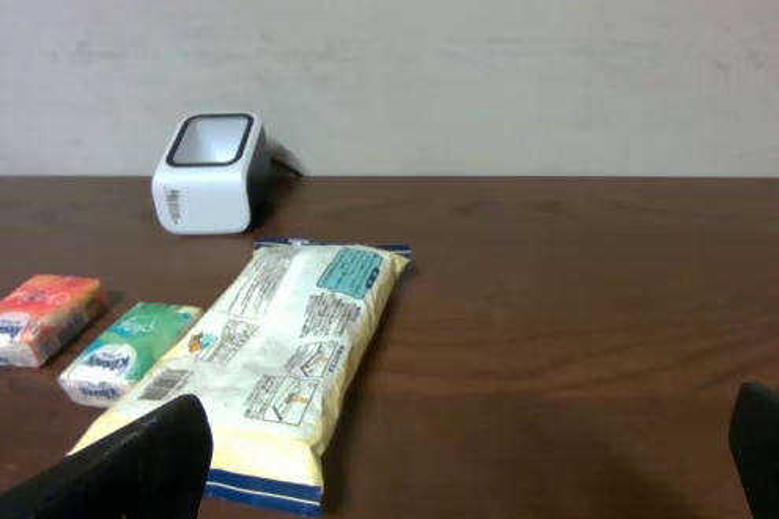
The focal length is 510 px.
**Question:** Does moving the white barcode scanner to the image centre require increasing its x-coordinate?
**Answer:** Yes

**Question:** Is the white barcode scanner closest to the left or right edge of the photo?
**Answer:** Left

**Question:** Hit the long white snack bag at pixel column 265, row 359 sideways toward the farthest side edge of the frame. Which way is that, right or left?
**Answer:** Right

